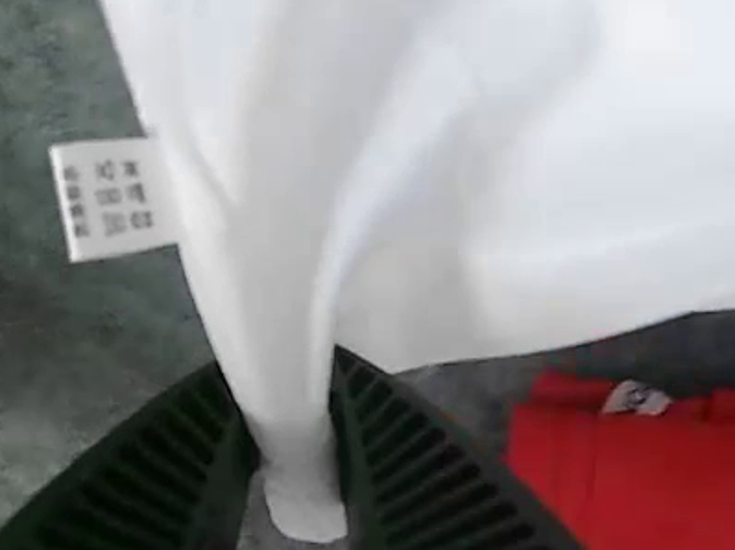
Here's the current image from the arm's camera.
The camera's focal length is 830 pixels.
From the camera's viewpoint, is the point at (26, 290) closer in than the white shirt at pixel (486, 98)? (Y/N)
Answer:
N
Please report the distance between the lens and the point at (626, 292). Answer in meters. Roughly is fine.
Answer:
0.16 meters
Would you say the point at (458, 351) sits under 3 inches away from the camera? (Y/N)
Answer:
N
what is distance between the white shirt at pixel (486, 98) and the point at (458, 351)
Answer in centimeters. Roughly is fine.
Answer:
5 centimeters
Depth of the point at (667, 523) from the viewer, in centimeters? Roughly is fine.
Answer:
17 centimeters
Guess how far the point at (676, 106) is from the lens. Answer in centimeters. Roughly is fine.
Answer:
14 centimeters
